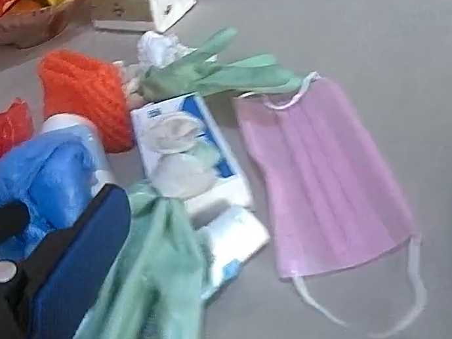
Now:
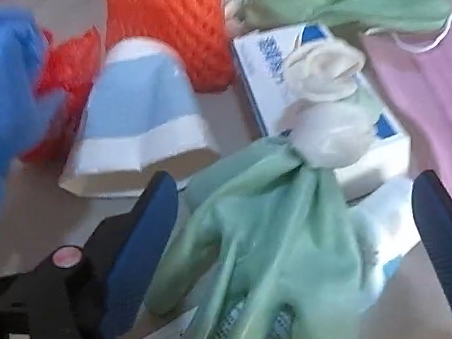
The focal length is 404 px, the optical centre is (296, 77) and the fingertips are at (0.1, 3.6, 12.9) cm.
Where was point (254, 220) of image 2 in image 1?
[133, 235]
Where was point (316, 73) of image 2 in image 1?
[169, 134]
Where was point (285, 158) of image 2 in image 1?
[148, 192]
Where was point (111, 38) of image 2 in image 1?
[46, 112]
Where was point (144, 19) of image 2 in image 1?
[67, 98]
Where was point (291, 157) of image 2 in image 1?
[152, 191]
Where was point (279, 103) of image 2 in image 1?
[158, 157]
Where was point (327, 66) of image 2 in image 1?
[176, 129]
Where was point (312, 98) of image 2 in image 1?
[162, 151]
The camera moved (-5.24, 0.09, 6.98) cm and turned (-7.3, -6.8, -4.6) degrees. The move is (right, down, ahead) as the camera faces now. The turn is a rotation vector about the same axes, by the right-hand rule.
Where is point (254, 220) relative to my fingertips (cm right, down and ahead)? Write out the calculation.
In image 1: (133, 235)
Lens distortion: too large to triangulate
Depth ≈ 13.0 cm
Right of the camera ≈ -1.4 cm
Down from the camera ≈ 4.8 cm
Offset = (right, down, depth) − fingertips = (-1.4, 4.8, 13.0) − (0.1, 3.6, 12.9) = (-1.5, 1.2, 0.1) cm
Would the fingertips close on that exact spot? maybe
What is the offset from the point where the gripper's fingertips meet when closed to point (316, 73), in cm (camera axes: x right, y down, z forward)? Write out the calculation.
In image 1: (169, 134)
Lens distortion: too large to triangulate
Depth ≈ 14.6 cm
Right of the camera = (x − centre x) × depth ÷ focal length = (316 − 296) × 14.6 ÷ 404 = 0.7 cm
Down from the camera = (y − centre y) × depth ÷ focal length = (73 − 77) × 14.6 ÷ 404 = -0.1 cm
Offset = (right, down, depth) − fingertips = (0.7, -0.1, 14.6) − (0.1, 3.6, 12.9) = (0.6, -3.7, 1.7) cm
Would the fingertips close on that exact spot? no
